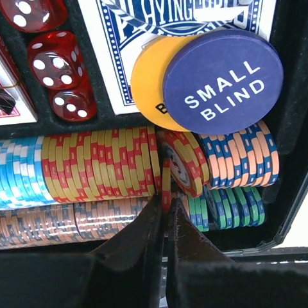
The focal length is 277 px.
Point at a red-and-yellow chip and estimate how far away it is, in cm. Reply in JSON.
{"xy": [165, 183], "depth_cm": 12.8}
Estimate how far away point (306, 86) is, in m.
0.101
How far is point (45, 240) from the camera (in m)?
0.169
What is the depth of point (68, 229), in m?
0.165
